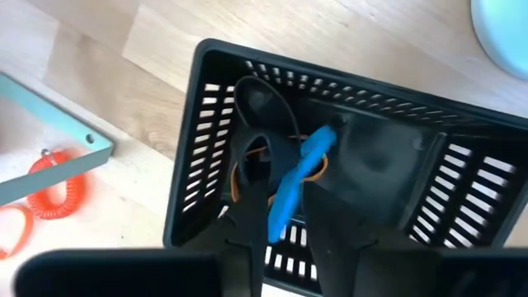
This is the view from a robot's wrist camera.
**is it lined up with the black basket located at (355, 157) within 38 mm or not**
no

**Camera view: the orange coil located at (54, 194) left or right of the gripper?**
left

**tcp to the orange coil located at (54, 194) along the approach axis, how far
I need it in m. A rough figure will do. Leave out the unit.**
0.09

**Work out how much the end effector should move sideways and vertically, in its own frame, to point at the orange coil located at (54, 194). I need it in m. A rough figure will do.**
left: 0.18 and down: 0.05

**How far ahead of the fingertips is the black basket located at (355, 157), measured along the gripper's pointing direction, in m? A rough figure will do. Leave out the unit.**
0.06

